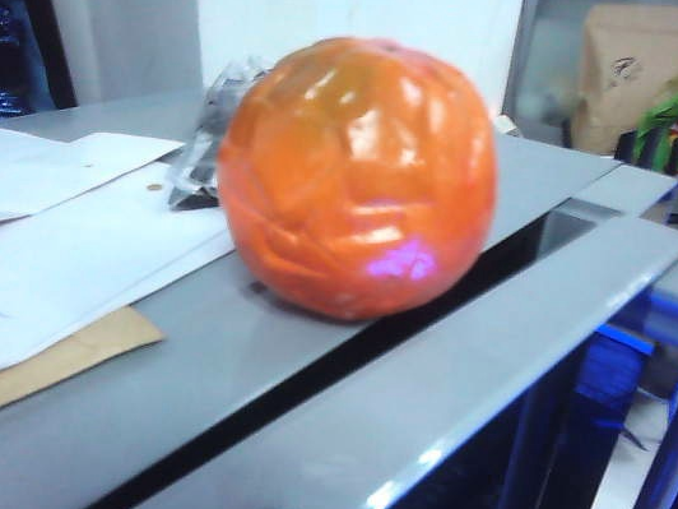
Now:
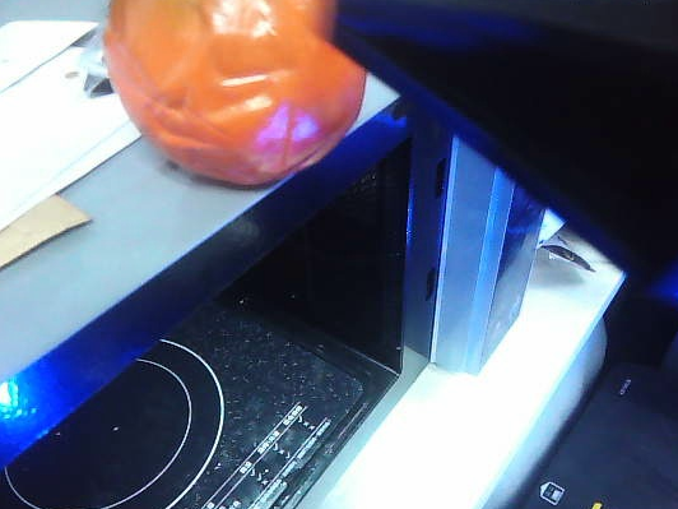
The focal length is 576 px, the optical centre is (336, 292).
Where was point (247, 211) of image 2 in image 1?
[338, 348]
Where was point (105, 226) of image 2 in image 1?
[177, 347]
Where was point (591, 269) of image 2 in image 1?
[643, 447]
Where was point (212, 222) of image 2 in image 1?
[299, 357]
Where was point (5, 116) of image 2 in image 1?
[82, 219]
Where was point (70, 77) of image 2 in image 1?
[153, 189]
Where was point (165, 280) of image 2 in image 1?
[241, 419]
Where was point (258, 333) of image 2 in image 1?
hidden
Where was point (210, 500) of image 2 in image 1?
out of view
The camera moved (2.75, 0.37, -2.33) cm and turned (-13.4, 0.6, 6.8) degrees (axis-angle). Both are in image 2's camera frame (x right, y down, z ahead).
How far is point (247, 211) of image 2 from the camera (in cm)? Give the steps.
Match in image 1: (338, 348)
Lens distortion: small
Corrected for the turn = (338, 348) rotated by (13.4, -0.6, -6.8) degrees = (331, 213)
Parallax in x = 331 − 247 = 84 px
Pixels from centre = 331 − 336 = -5 px
Depth = (focal length × move right − pixels from centre × move ahead) ÷ parallax = (576 × 2.75 − (-5) × (-2.33)) ÷ 84 = (1584 − 11.65) ÷ 84 = 1572.35 ÷ 84 = 18.7 cm
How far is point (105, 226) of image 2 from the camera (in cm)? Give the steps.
Match in image 1: (177, 347)
Lens distortion: small
Corrected for the turn = (177, 347) rotated by (13.4, -0.6, -6.8) degrees = (170, 231)
Parallax in x = 170 − 105 = 65 px
Pixels from centre = 170 − 336 = -166 px
Depth = (focal length × move right − pixels from centre × move ahead) ÷ parallax = (576 × 2.75 − (-166) × (-2.33)) ÷ 65 = (1584 − 386.78) ÷ 65 = 1197.22 ÷ 65 = 18.4 cm
